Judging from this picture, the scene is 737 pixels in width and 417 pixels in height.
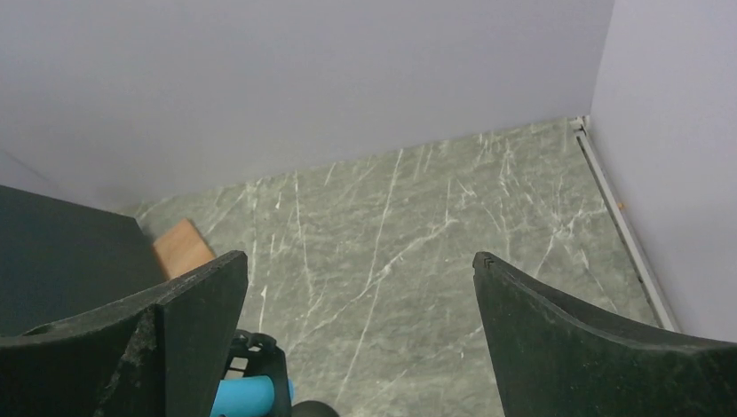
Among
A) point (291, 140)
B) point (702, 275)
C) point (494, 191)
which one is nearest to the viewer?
point (702, 275)

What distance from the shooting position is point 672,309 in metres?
0.529

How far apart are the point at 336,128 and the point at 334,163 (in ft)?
0.332

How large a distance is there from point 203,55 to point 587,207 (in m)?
0.679

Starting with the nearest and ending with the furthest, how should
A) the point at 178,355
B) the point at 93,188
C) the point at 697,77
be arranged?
the point at 178,355 < the point at 697,77 < the point at 93,188

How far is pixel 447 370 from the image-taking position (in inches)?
21.58

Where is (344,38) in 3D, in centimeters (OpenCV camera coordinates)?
(-3.9, -26.9, 60.9)

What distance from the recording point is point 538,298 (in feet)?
0.300

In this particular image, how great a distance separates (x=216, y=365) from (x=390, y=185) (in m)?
0.656

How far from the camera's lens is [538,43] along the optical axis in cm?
61.2

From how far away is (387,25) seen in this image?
590 millimetres

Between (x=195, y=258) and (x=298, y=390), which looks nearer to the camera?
(x=298, y=390)

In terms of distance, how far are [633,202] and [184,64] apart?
0.770m

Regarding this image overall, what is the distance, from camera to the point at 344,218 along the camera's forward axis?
0.752 meters

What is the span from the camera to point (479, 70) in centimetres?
65.4

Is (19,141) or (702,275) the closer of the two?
(702,275)

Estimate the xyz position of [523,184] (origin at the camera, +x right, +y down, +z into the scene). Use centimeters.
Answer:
(27.5, -4.2, 68.0)

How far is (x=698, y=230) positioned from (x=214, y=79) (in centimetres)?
74.4

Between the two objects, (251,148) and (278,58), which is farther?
(251,148)

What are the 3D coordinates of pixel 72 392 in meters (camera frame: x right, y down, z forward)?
(-0.051, 0.031, 0.066)

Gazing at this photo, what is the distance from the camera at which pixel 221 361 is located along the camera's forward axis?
125 millimetres

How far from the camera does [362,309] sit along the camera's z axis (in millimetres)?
638

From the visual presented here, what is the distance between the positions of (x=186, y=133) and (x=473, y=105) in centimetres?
56.8
